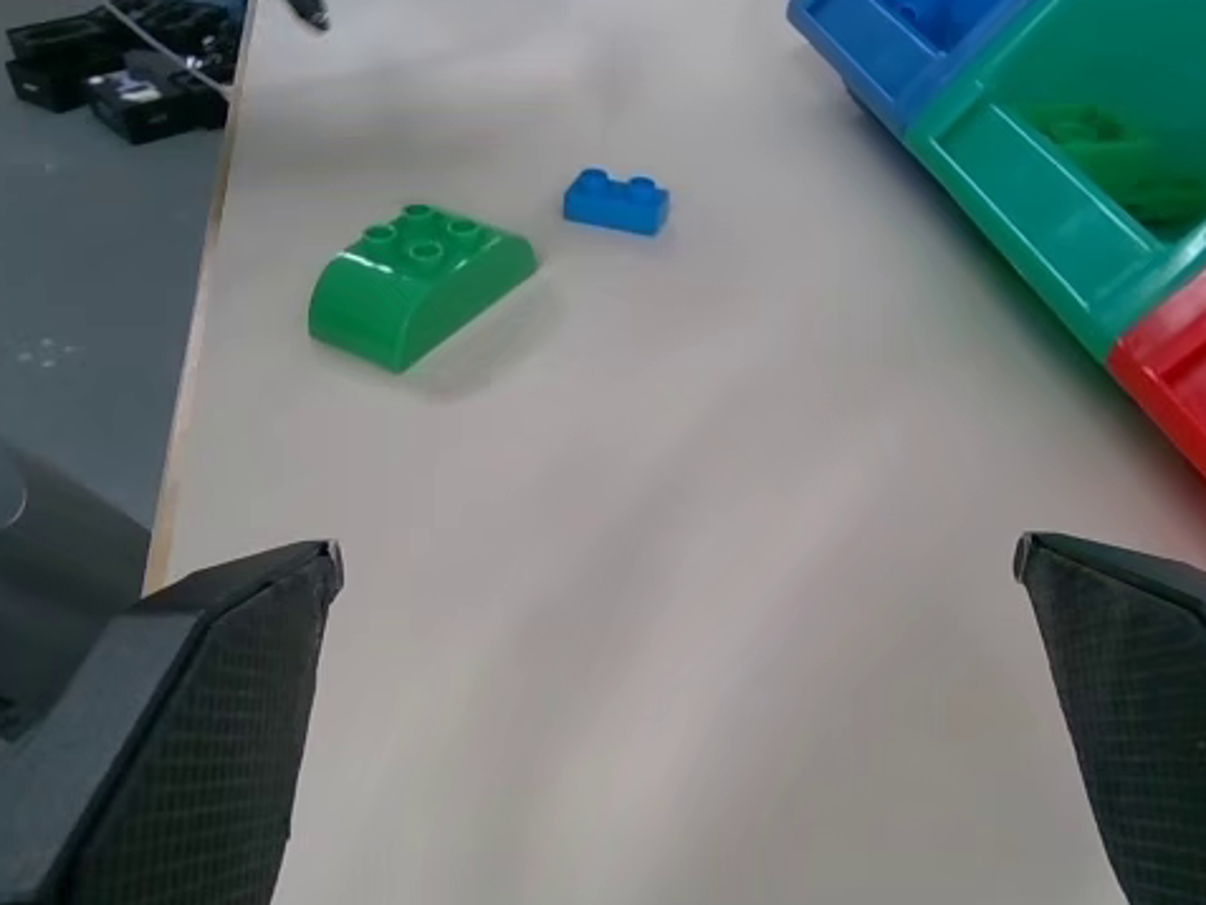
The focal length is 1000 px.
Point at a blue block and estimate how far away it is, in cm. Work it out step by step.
Pixel: (633, 203)
Edges: (568, 191), (665, 210)
Size in pixels = √((665 − 568)² + (210 − 191)²) = 99 px
Real size ≈ 3.1 cm
Depth = focal length × real size / size in pixels = 1000 × 3.1 / 99 = 31.3 cm
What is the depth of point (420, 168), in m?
0.334
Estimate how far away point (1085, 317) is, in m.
0.240
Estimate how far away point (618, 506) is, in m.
0.224
